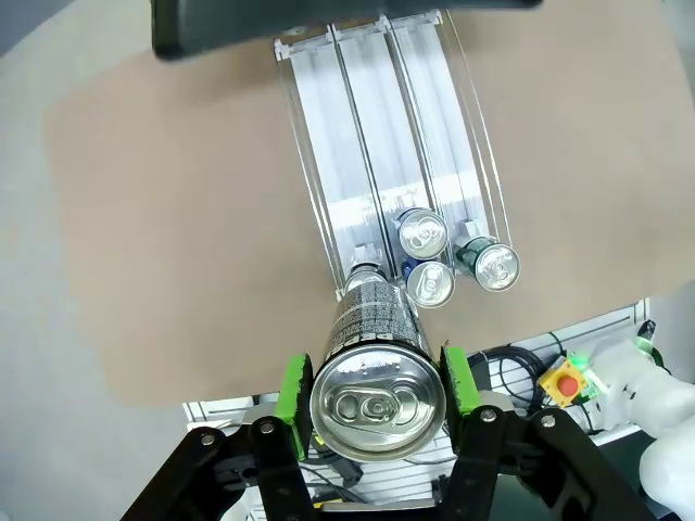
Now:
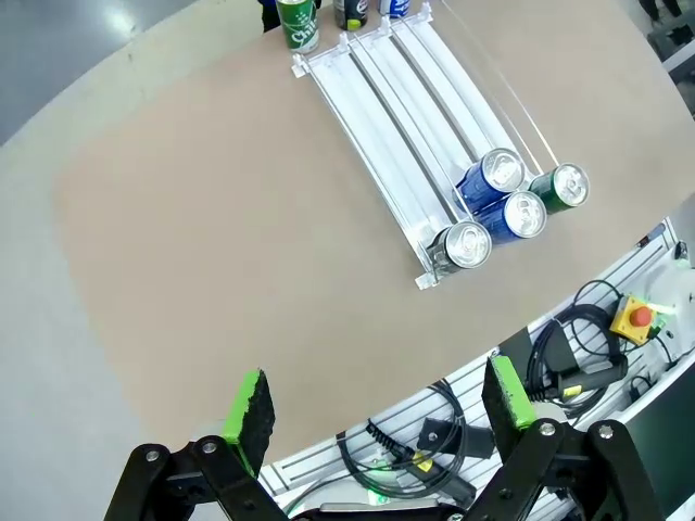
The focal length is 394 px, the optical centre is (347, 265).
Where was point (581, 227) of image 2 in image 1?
[525, 288]
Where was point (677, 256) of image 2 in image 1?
[640, 333]
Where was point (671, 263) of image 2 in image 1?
[631, 338]
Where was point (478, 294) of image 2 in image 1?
hidden
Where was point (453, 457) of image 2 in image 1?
hidden
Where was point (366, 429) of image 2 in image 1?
hidden
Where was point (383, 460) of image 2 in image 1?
hidden
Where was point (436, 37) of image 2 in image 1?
[436, 43]
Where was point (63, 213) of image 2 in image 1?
[52, 146]
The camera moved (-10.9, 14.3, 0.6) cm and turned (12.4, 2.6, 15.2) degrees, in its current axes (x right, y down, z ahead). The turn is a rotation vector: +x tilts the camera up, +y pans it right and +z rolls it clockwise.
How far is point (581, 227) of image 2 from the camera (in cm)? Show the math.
In image 1: (525, 288)
Lens distortion: too large to triangulate
Depth by eye ≈ 54.1 cm
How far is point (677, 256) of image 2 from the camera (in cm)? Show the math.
In image 1: (640, 333)
Lens distortion: too large to triangulate
Depth by eye ≈ 67.1 cm
